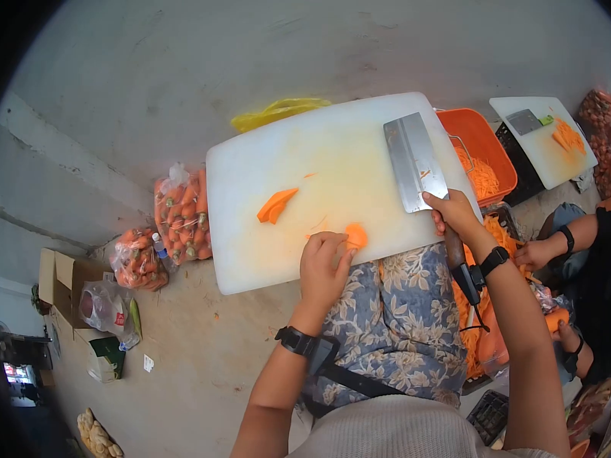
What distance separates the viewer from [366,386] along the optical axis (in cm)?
32.9

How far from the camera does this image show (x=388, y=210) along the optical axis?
418 millimetres

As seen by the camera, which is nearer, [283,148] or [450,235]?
[450,235]

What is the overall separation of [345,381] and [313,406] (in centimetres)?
9.2

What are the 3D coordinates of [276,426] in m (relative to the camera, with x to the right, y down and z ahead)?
(-0.057, 0.309, 0.272)

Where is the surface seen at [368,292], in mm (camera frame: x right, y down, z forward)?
(116, 118, 414)

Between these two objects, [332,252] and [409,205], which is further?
[409,205]

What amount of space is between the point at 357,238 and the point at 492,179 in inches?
21.71

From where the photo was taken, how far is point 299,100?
652 millimetres

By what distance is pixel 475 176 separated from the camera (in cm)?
59.2

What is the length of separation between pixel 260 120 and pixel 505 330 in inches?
31.52

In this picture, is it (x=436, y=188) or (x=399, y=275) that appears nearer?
(x=436, y=188)

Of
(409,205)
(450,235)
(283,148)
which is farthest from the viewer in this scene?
(283,148)

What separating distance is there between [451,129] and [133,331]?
1.641 metres

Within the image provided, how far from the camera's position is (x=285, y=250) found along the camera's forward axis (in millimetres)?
440

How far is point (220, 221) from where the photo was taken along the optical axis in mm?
484

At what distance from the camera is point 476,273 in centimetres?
27.6

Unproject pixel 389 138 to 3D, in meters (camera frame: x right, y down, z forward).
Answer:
(0.168, -0.188, 0.434)

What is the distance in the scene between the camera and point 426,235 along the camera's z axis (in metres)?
0.403

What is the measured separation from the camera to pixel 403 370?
0.330 metres

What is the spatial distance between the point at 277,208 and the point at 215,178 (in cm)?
18.7

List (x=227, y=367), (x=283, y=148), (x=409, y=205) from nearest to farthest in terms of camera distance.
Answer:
(x=409, y=205) < (x=283, y=148) < (x=227, y=367)

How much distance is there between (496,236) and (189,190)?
1.004 m
